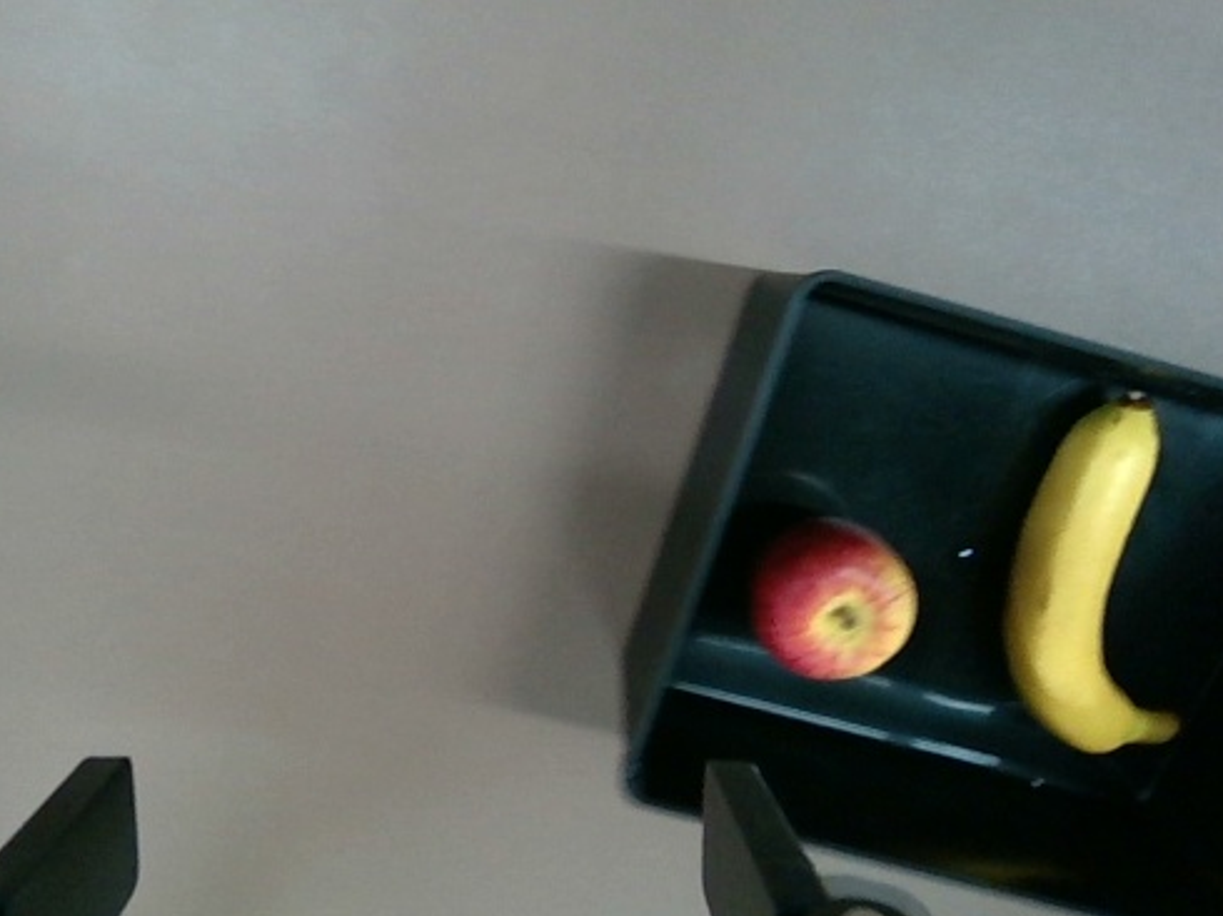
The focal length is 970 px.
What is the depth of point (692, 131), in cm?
44.4
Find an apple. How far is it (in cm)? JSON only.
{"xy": [829, 592], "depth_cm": 43.3}
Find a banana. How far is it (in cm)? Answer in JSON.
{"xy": [1101, 472], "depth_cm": 44.2}
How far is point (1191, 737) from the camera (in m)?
0.508
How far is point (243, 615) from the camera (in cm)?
51.7
